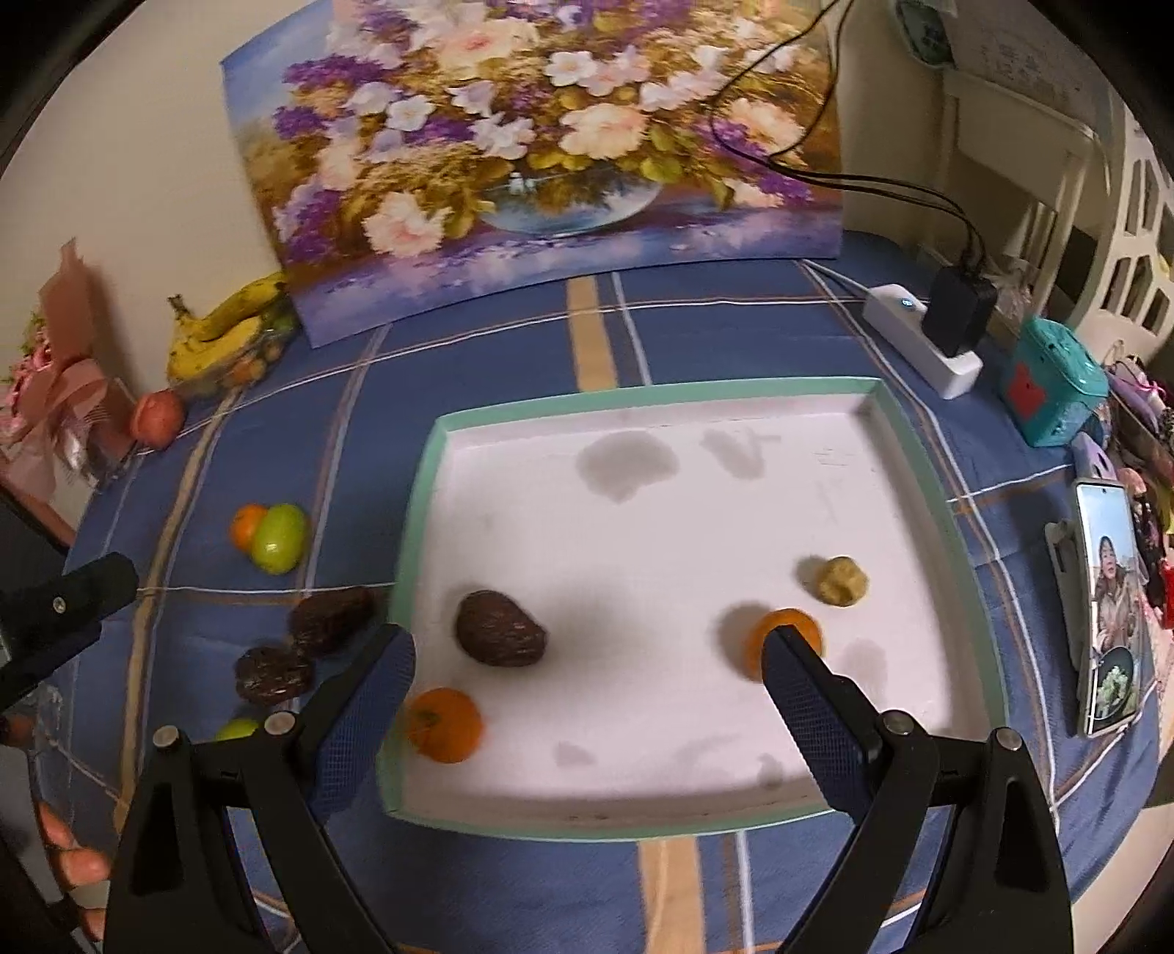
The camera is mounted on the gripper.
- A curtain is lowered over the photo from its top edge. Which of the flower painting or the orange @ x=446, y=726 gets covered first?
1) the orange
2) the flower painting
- 2)
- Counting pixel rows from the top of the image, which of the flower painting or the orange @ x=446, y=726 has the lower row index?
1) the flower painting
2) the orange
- 1)
